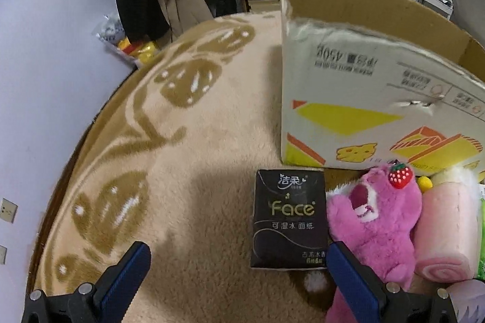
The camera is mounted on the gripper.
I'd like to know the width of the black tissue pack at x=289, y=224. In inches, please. approx. 1.8 inches
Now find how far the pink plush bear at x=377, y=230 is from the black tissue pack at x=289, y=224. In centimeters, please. approx. 5.5 centimeters
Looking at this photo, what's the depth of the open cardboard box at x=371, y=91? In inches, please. approx. 2.9 inches
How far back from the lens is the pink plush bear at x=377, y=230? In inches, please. approx. 4.0 inches
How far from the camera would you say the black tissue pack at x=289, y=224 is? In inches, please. approx. 4.8 inches
